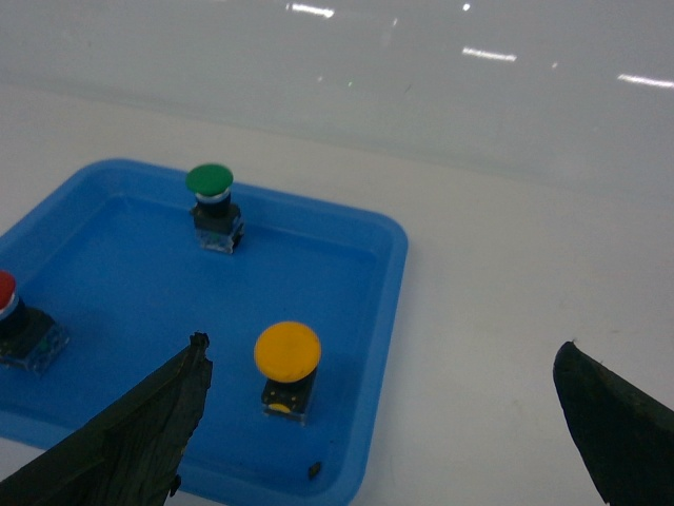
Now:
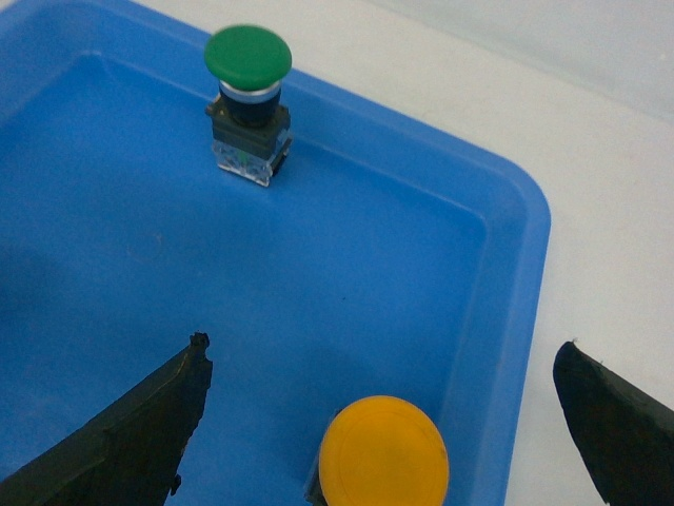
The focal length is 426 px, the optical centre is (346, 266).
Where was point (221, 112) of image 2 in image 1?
[198, 212]
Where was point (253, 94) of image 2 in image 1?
[214, 197]
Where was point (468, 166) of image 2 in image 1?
[354, 221]
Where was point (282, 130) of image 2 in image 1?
[235, 217]
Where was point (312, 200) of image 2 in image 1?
[261, 257]
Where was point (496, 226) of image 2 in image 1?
[380, 254]
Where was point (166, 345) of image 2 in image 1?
[176, 348]
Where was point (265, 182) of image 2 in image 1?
[230, 251]
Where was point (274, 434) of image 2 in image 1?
[245, 388]
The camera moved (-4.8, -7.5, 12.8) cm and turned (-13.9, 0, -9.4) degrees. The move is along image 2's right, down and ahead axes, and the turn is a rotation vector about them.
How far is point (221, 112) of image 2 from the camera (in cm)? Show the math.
In image 1: (198, 212)
Lens distortion: small
Corrected for the turn = (198, 212) rotated by (13.9, 0, 9.4) degrees = (208, 76)
Shift in y = 76 - 112 = -36 px
Pixels from centre = 76 - 266 = -190 px
Depth = (focal length * move down - pixels from centre * move ahead) / shift = (426 * (-7.5) - (-190) * 12.8) / (-36) = (-3195 - (-2432)) / (-36) = -763 / (-36) = 21.2 cm
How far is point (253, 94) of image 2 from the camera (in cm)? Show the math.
In image 1: (214, 197)
Lens distortion: small
Corrected for the turn = (214, 197) rotated by (13.9, 0, 9.4) degrees = (226, 62)
Shift in y = 62 - 94 = -32 px
Pixels from centre = 62 - 266 = -204 px
Depth = (focal length * move down - pixels from centre * move ahead) / shift = (426 * (-7.5) - (-204) * 12.8) / (-32) = (-3195 - (-2611.2)) / (-32) = -583.8 / (-32) = 18.2 cm
